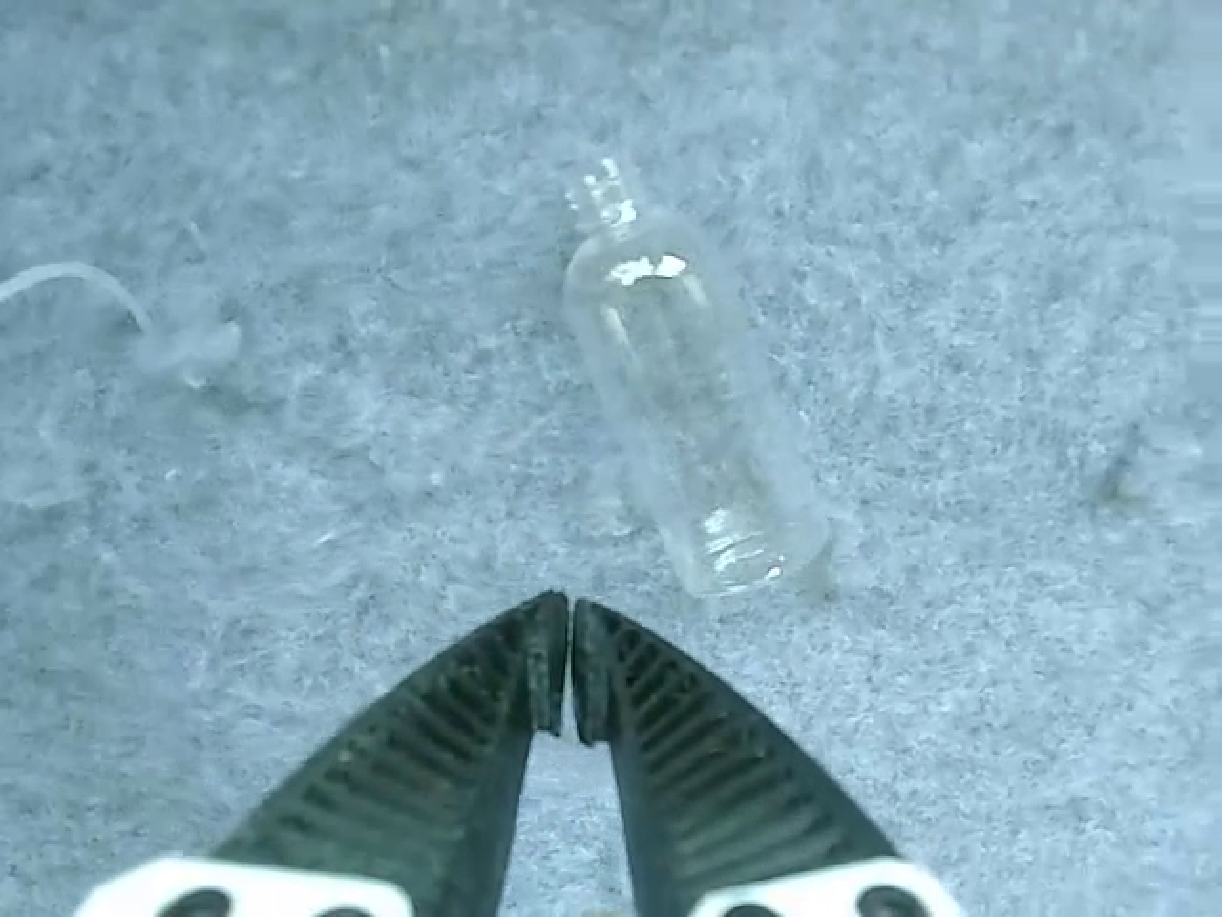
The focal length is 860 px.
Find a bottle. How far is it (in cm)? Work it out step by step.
Location: (655, 314)
Opposite edges: (596, 164), (767, 581)
Size in pixels = √((767 - 596)² + (581 - 164)²) = 451 px
Physical size ≈ 12.6 cm
Depth = focal length · physical size / size in pixels = 860 · 12.6 / 451 = 24.0 cm
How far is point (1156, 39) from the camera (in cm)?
22.5
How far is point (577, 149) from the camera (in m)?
0.228
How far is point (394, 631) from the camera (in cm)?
25.4
